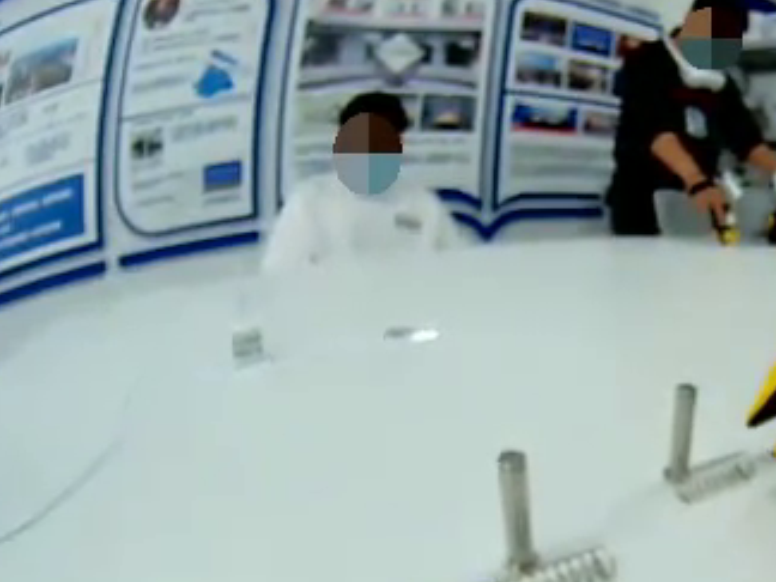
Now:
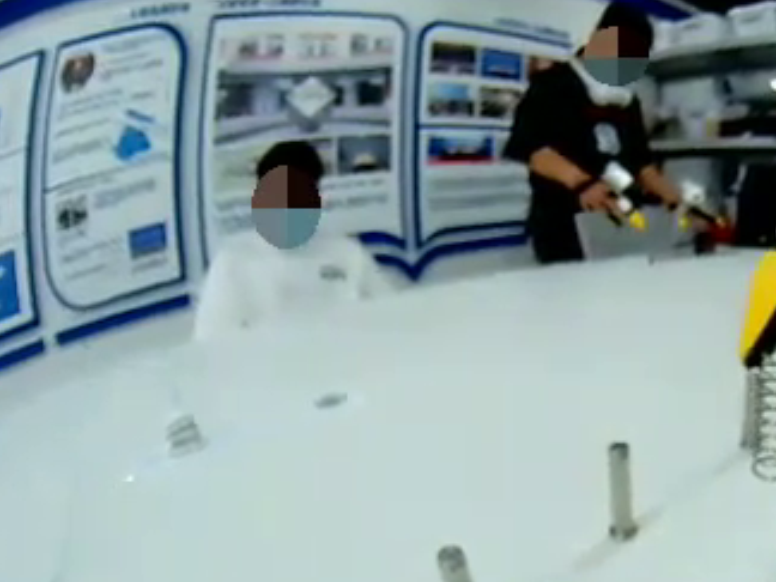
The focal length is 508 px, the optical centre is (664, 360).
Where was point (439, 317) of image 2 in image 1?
[514, 271]
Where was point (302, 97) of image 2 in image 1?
[390, 52]
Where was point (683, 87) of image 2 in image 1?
[770, 79]
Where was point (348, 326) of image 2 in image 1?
[422, 271]
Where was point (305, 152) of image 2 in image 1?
[389, 104]
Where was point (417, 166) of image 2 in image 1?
[500, 130]
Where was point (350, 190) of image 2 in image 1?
[432, 146]
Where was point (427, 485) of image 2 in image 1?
[491, 413]
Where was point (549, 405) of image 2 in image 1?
[617, 358]
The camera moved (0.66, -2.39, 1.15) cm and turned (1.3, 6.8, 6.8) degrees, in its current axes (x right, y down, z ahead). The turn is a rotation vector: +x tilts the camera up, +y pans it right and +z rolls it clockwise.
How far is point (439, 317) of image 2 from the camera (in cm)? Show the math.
In image 1: (514, 271)
Lens distortion: too large to triangulate
Depth ≈ 78.5 cm
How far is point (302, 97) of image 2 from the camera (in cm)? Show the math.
In image 1: (390, 52)
Lens distortion: too large to triangulate
Depth ≈ 148.7 cm
